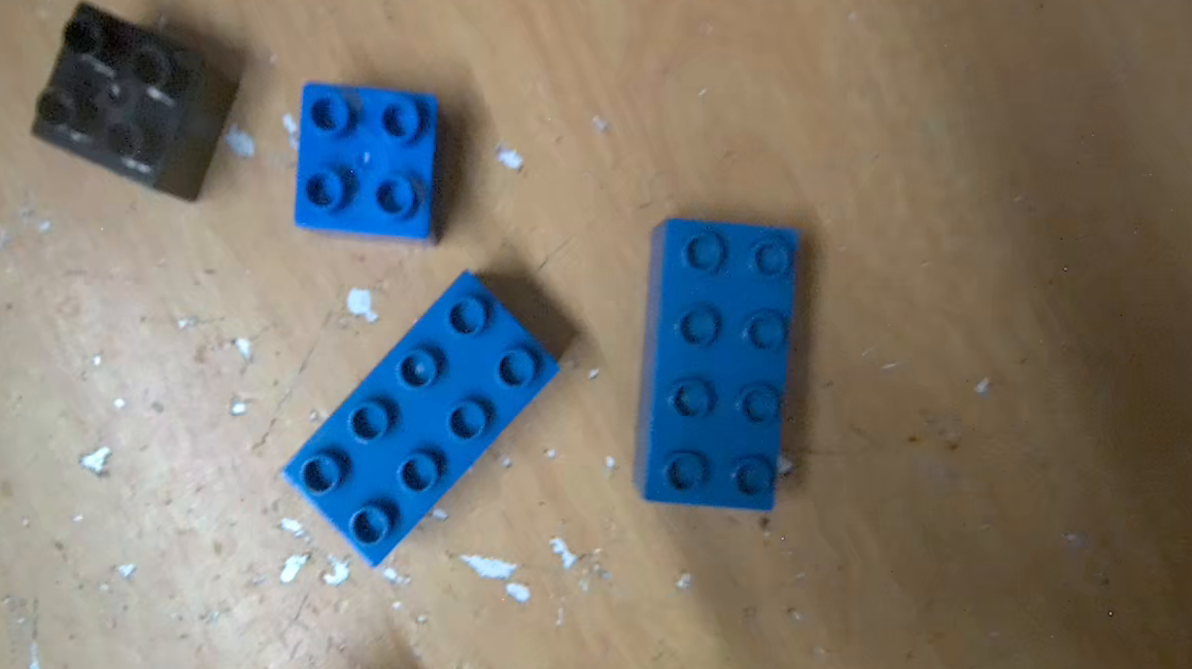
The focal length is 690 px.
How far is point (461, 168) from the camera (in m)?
0.18
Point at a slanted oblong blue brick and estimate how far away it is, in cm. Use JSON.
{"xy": [422, 415], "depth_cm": 16.3}
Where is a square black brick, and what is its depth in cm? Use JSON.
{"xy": [130, 98], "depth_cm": 15.9}
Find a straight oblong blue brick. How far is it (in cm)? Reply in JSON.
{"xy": [719, 364], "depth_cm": 16.3}
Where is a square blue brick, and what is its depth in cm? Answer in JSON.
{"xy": [368, 161], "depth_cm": 16.1}
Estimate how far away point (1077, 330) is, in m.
0.18
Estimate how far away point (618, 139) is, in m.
0.18
